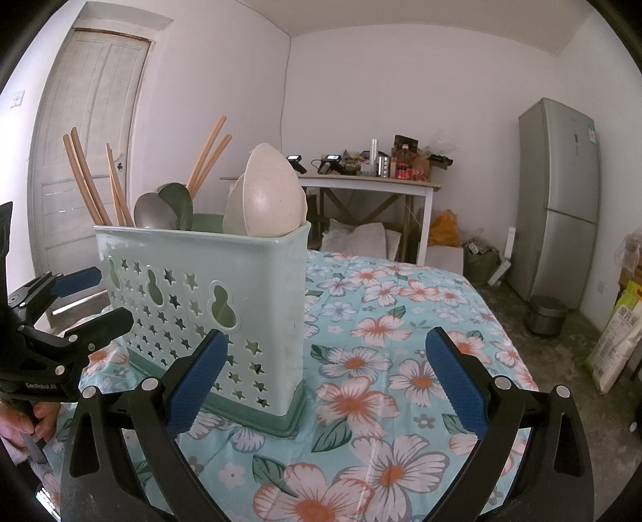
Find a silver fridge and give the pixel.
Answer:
(558, 193)

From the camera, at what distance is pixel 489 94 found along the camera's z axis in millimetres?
1516

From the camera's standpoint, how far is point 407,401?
182 mm

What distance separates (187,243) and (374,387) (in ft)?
0.615

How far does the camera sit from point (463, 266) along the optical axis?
1.710m

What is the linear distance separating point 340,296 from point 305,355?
5.84 inches

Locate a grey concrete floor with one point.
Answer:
(562, 361)

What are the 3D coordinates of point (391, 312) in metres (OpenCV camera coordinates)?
(0.085, 0.066, 0.326)

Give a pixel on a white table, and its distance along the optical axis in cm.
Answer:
(361, 187), 106.7 cm

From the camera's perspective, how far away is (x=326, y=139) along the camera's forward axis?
2226mm

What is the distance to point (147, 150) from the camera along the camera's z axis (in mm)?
1154

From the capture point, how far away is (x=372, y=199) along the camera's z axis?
2.014 metres

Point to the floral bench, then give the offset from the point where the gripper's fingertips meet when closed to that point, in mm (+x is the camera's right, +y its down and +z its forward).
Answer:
(401,361), offset (74, 64, 102)

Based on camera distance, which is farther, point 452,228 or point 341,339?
point 452,228

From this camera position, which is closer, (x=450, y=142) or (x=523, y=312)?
(x=523, y=312)

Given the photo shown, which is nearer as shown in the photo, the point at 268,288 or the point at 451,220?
the point at 268,288

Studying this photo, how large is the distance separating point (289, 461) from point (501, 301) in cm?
190.9

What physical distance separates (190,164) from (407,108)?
6.250 ft

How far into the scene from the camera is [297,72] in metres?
2.147

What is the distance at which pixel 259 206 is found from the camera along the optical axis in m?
0.103

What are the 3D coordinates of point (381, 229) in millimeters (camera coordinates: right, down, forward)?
(347, -228, 1598)

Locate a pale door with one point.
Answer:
(92,161)
